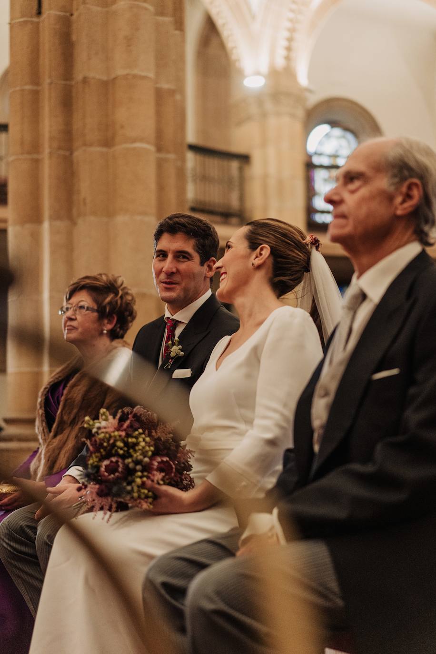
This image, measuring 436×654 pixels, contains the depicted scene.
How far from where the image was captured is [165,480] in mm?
2551

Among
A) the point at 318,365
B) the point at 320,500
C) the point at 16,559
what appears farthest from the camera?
the point at 16,559

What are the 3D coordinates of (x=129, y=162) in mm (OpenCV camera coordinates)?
(-650, -1214, 5973)

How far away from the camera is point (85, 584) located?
8.66ft

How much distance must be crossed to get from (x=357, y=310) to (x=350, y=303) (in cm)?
4

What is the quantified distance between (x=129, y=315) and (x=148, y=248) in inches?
77.7

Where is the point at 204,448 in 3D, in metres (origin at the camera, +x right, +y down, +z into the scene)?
(-0.05, 0.43, 2.87)

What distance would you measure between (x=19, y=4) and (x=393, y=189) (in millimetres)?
5159

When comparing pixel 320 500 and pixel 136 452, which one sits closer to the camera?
pixel 320 500

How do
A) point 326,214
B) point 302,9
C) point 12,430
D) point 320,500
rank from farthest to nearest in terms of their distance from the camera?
point 326,214, point 302,9, point 12,430, point 320,500

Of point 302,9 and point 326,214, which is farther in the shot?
point 326,214

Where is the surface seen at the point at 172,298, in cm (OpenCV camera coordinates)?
(-21, -13, 362)

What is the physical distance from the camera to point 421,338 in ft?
6.61

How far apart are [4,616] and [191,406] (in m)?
1.30

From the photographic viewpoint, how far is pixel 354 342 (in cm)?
218

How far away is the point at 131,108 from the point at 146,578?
4413 millimetres

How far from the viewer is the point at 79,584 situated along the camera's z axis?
2.64m

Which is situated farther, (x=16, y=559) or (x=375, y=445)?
(x=16, y=559)

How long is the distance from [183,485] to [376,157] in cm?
121

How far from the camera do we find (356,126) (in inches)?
686

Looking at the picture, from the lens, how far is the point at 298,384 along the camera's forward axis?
2586 millimetres

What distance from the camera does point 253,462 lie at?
2.49m

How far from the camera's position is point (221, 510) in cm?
264
